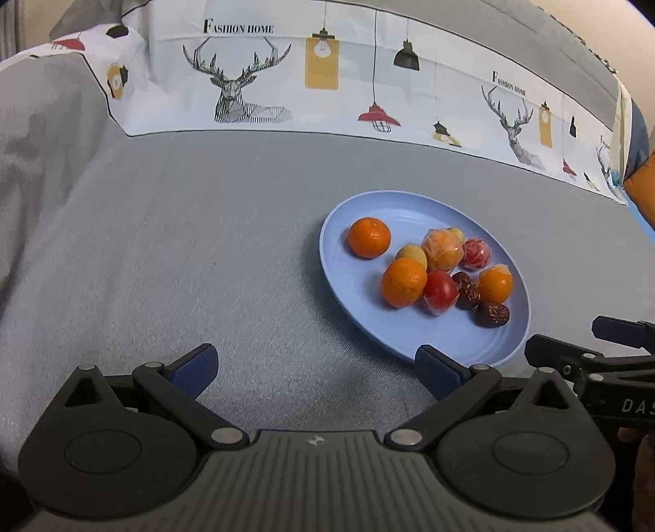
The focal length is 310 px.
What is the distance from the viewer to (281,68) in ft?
1.453

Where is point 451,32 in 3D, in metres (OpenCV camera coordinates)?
(0.281, -0.516, 0.451)

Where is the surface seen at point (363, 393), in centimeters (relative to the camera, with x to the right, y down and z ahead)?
(2.8, 7.7, 18.5)

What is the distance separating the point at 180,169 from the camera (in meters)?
0.314

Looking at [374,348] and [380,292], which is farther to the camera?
[380,292]

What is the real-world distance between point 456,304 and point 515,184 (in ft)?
1.222

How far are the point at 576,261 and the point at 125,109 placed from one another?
2.394 feet

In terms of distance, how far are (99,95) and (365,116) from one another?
0.426m

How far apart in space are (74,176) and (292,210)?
269 mm

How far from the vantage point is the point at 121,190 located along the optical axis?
275mm

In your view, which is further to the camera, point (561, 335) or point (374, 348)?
point (561, 335)

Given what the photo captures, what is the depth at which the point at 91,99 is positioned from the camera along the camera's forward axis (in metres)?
0.259

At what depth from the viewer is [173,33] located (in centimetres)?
36.3

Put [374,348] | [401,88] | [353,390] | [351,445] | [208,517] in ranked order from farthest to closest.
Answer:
[401,88] > [374,348] > [353,390] > [351,445] > [208,517]

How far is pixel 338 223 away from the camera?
0.265 meters

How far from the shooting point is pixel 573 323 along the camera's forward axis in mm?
257

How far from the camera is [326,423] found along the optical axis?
0.169 m

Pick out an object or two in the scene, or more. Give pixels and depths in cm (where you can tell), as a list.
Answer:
- grey cover (205, 262): 23.5 cm
- light blue plate (500, 348): 21.1 cm
- orange cushion (641, 197)
